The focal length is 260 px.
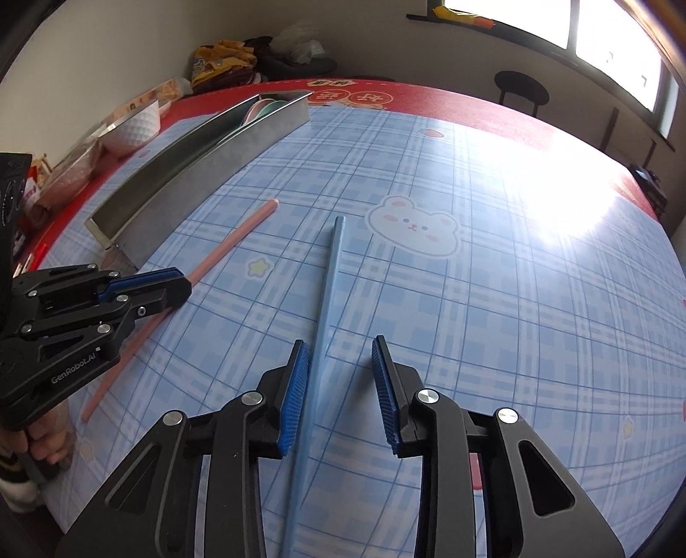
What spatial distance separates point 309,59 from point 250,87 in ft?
1.701

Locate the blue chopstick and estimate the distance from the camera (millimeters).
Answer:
(330, 275), 153 millimeters

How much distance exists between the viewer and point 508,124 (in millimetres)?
297

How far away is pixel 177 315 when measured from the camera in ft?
0.480

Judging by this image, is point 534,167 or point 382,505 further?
point 534,167

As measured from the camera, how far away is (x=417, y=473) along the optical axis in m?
0.093

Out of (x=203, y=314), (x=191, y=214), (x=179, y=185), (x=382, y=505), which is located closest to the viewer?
(x=382, y=505)

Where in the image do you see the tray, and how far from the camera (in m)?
(193,172), 0.181 m

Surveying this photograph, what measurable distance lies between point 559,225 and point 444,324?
0.163m

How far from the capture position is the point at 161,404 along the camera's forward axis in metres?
0.114

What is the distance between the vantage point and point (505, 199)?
0.189m

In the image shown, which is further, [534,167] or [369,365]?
[534,167]

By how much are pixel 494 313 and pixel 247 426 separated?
137 mm

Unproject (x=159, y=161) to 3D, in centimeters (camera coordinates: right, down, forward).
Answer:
(-19.1, -13.3, 21.4)

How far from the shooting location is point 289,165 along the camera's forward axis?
0.229 meters

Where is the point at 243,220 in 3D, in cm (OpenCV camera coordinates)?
(-7.2, -4.9, 18.9)

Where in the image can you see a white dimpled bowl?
(133, 125)

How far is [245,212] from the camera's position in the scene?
19.5cm

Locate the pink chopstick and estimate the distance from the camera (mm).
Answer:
[232, 245], 172 mm

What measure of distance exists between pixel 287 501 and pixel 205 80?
0.993m

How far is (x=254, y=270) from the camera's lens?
0.162 m
